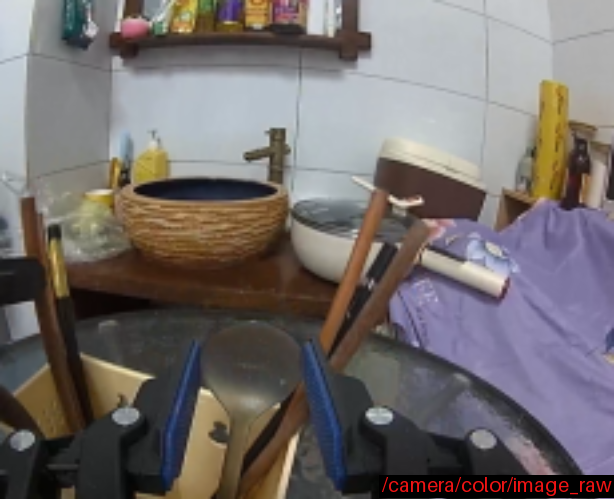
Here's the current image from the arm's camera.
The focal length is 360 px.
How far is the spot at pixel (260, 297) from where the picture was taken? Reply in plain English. The estimated depth of the spot at pixel (260, 297) from the camera is 0.631 m.
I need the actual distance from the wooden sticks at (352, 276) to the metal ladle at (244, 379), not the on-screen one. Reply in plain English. The real-world distance between the wooden sticks at (352, 276) and the metal ladle at (244, 379) is approximately 0.062 m.
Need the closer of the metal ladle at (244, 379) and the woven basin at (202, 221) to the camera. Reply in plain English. Comparing the metal ladle at (244, 379) and the woven basin at (202, 221), the smaller distance from the camera belongs to the metal ladle.
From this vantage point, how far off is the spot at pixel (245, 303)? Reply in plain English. Looking through the camera, the spot at pixel (245, 303) is about 0.633 m away.
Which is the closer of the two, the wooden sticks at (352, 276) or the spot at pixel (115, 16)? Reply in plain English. Looking at the wooden sticks at (352, 276) and the spot at pixel (115, 16), what sits nearer the lens is the wooden sticks at (352, 276).
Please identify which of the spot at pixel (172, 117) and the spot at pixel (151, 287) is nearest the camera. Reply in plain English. Out of the spot at pixel (172, 117) and the spot at pixel (151, 287), closest to the camera is the spot at pixel (151, 287).
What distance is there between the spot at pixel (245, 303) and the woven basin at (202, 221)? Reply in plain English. Taking depth into account, the spot at pixel (245, 303) and the woven basin at (202, 221) are 0.169 m apart.
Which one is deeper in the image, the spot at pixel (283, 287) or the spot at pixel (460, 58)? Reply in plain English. Between the spot at pixel (460, 58) and the spot at pixel (283, 287), the greater distance from the camera belongs to the spot at pixel (460, 58).
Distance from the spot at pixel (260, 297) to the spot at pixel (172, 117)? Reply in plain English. Measured point to point, the spot at pixel (172, 117) and the spot at pixel (260, 297) are 0.671 m apart.
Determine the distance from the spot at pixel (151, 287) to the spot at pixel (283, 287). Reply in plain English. distance from the spot at pixel (151, 287) to the spot at pixel (283, 287) is roughly 0.251 m
